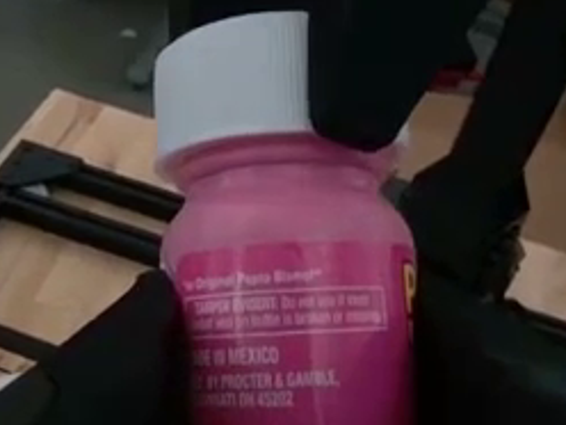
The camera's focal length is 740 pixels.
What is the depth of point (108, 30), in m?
2.511
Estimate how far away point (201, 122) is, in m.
0.098
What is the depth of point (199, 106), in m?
0.099
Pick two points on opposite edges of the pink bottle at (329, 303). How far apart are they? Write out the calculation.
True span ≈ 2.9 cm
Endpoints: (184, 307), (410, 301)
Span in the image = √((410 − 184)² + (307 − 301)²) = 226 px
